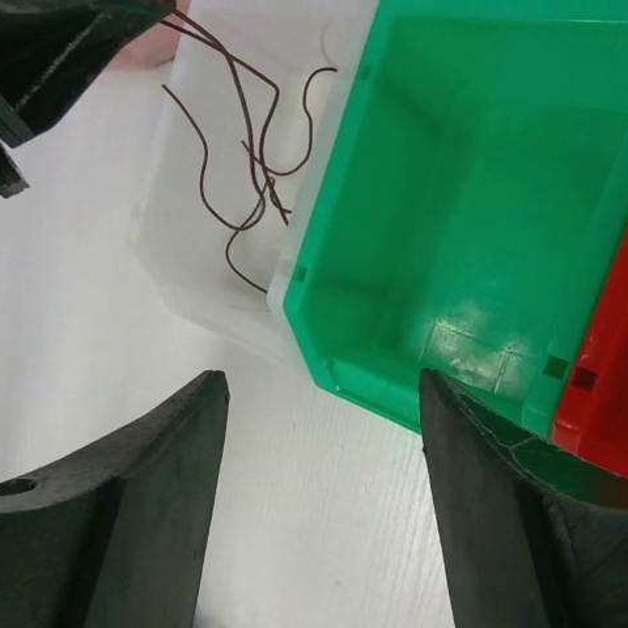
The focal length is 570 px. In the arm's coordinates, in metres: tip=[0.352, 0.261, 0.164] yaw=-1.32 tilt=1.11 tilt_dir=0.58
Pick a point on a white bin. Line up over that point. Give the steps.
White bin: at (292, 35)
Spot straight below the gripper: (492, 381)
Offset right in the image ≈ -0.079 m
Offset up in the image ≈ 0.179 m
Image right, in the arm's axes = (cos(yaw), sin(yaw)) = (cos(-1.32), sin(-1.32)) = (0.248, -0.969)
Image up, in the arm's axes = (-sin(yaw), cos(yaw)) = (0.969, 0.248)
Move = offset right · image right + offset up · image up = -0.079 · (0.248, -0.969) + 0.179 · (0.969, 0.248) = (0.154, 0.121) m
Goal = tip + move = (0.352, 0.261) + (0.154, 0.121) = (0.506, 0.382) m
Length of the move = √(0.154² + 0.121²) = 0.196 m
Already lined up (within 0.02 m)? 0.196 ≥ 0.02, so no
